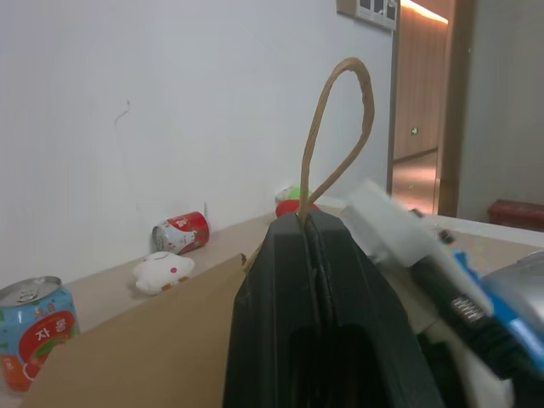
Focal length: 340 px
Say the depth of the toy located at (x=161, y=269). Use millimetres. The toy located at (x=161, y=269) sits about 458mm away.
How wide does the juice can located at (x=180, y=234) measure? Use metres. Best guess: 0.067m.
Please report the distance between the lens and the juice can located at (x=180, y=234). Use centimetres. The camera is 59.6cm from the juice can located at (x=180, y=234).
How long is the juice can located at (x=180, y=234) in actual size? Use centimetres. around 10.0cm
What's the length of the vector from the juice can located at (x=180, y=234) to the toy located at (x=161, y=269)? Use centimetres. The distance is about 14.3cm.
